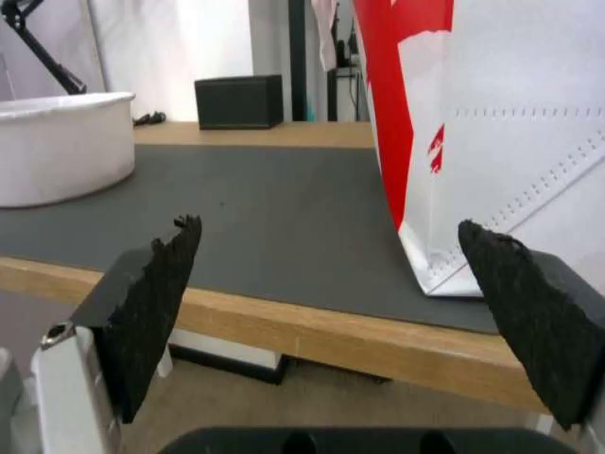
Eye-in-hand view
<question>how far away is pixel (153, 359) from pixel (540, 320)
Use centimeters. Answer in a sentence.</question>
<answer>The straight-line distance between pixel (540, 320) and pixel (153, 359) is 11.0 cm.</answer>
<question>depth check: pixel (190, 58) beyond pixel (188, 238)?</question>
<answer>yes</answer>
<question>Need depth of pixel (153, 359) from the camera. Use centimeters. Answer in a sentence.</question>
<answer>Pixel (153, 359) sits 9.0 cm from the camera.</answer>
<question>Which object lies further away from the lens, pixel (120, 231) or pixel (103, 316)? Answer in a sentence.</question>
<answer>Between pixel (120, 231) and pixel (103, 316), the more distant from the lens is pixel (120, 231).</answer>
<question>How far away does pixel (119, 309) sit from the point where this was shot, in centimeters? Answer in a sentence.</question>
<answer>Measured from the camera, pixel (119, 309) is 7.6 cm away.</answer>
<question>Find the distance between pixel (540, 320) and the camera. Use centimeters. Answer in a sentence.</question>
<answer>From the lens, pixel (540, 320) is about 8.4 cm away.</answer>
